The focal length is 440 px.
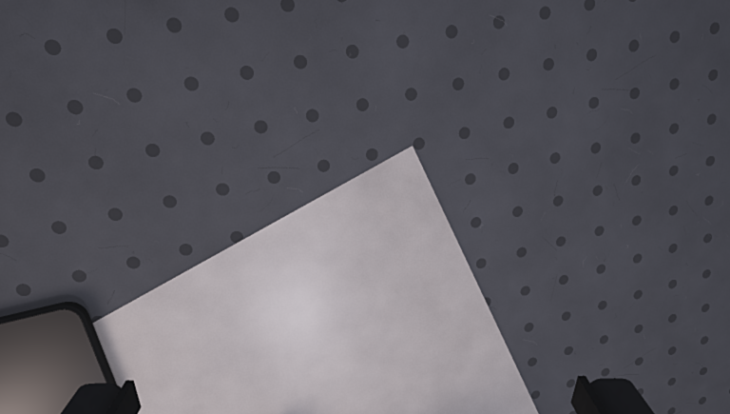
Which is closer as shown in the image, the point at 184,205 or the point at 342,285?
the point at 184,205

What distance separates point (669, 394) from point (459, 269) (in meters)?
0.241

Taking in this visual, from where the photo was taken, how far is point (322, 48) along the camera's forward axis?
0.258 metres

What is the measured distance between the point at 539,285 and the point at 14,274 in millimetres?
341

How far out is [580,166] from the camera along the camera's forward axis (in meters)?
0.312

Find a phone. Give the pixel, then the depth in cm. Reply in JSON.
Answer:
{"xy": [26, 367], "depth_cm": 26.2}

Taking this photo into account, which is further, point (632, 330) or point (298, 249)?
point (632, 330)

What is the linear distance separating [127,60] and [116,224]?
94 millimetres

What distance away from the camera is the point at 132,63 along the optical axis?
0.786ft

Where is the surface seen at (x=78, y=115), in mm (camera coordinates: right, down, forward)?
(-157, -50, 241)

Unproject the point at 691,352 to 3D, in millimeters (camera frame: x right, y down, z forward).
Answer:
(276, 123, 381)

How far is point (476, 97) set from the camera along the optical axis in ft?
0.933

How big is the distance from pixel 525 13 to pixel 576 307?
0.218 metres

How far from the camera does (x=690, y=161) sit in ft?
1.083

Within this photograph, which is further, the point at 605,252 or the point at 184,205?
the point at 605,252

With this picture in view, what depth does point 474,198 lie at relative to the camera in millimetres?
302

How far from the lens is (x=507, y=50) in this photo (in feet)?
0.920

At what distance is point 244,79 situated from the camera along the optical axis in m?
0.253
